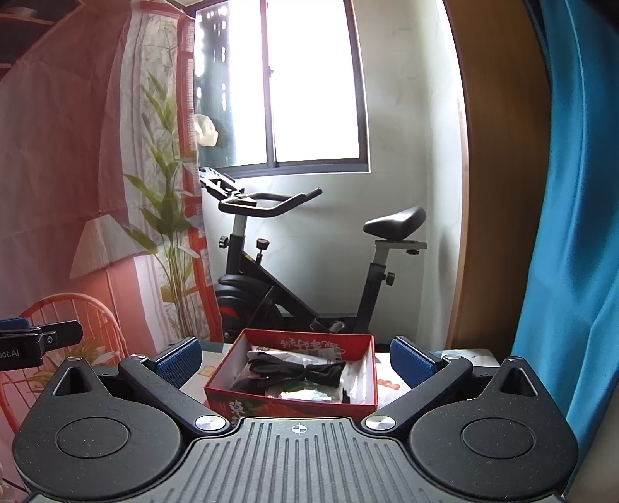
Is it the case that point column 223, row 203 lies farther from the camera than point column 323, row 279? no
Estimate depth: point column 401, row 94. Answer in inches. around 42.7 inches
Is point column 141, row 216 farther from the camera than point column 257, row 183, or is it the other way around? point column 257, row 183
